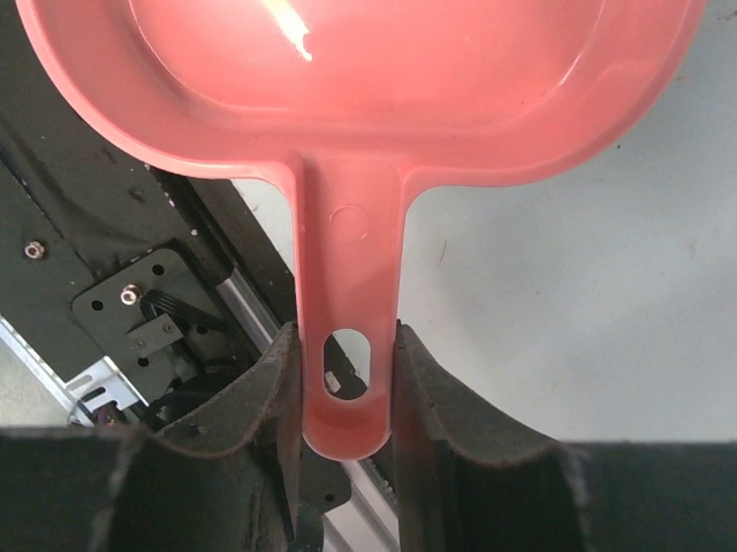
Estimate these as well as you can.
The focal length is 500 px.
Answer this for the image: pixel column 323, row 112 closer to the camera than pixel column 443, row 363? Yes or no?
yes
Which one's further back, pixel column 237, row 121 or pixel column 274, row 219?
pixel column 274, row 219
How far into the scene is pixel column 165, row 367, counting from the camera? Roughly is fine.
11 in
